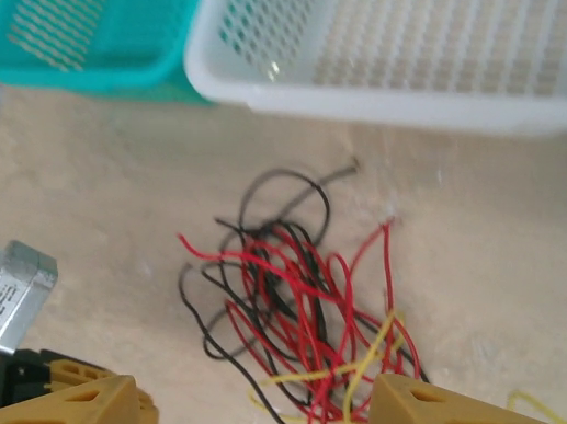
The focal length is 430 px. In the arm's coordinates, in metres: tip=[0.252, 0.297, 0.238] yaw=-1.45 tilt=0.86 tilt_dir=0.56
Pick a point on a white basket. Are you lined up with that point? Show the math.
White basket: pixel (475, 55)
Spot straight below the gripper: (406, 374)
Offset right in the picture ~ 0.069 m
Offset up in the picture ~ 0.215 m
Picture right, in the arm's axes = (cos(yaw), sin(yaw)) = (cos(-1.45), sin(-1.45)) = (0.121, -0.993)
Picture up, in the arm's axes = (-sin(yaw), cos(yaw)) = (0.993, 0.121)
Move = offset right * picture right + offset up * picture up = 0.069 * (0.121, -0.993) + 0.215 * (0.993, 0.121) = (0.222, -0.043) m
Goal = tip + move = (0.252, 0.297) + (0.222, -0.043) = (0.474, 0.254) m
Distance to move = sqrt(0.222**2 + (-0.043)**2) = 0.226 m
Lined up (within 0.02 m)? 0.226 >= 0.02, so no
